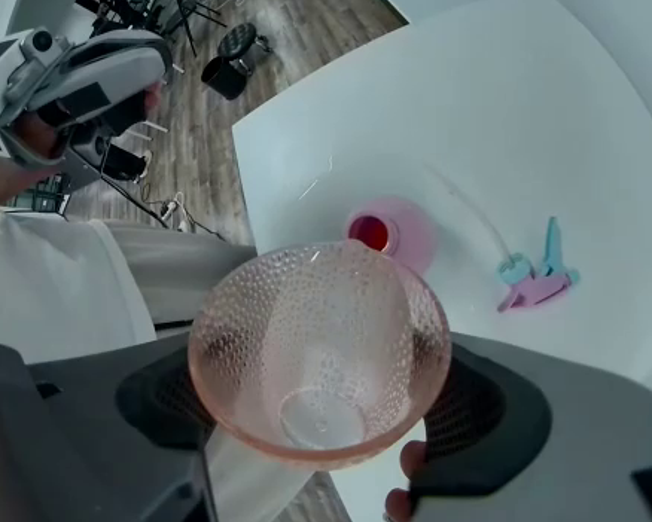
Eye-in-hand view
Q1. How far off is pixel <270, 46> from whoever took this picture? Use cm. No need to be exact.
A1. Its depth is about 123 centimetres.

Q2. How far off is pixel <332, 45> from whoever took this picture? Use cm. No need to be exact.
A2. Its depth is about 105 centimetres.

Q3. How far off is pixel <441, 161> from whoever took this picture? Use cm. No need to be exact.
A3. Its depth is about 23 centimetres.

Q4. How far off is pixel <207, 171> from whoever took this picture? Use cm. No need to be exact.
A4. Its depth is about 146 centimetres.

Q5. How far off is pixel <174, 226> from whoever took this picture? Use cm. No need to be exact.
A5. Its depth is about 158 centimetres.

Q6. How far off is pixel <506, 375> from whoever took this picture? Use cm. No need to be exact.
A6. Its depth is about 5 centimetres.

